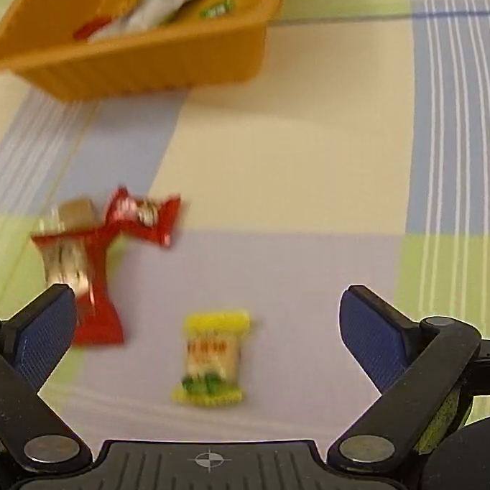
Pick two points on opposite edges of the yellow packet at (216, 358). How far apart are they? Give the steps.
Real span ≈ 2.5 cm
Endpoints: (185, 354), (240, 361)
Span in pixels = √((240 − 185)² + (361 − 354)²) = 55 px
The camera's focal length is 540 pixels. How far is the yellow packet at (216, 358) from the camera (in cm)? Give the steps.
Distance = focal length × real span ÷ span in pixels = 540 × 2.5 ÷ 55 = 24.5 cm
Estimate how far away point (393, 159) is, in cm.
27.7
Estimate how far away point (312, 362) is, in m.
0.223
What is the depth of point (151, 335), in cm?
25.5
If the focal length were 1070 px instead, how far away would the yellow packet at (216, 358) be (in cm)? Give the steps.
Distance = focal length × real span ÷ span in pixels = 1070 × 2.5 ÷ 55 = 48.6 cm
